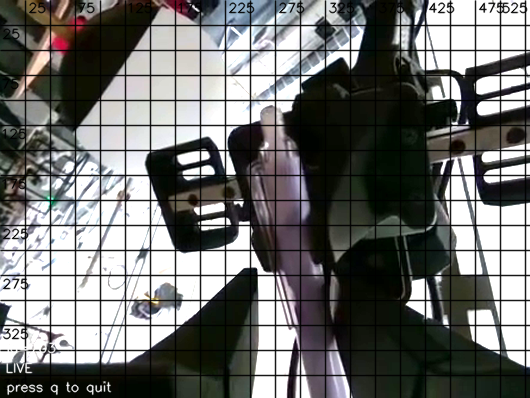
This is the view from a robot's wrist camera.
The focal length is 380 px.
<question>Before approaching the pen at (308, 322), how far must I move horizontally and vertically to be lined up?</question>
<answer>Right: 0.004m / down: 0.009m</answer>
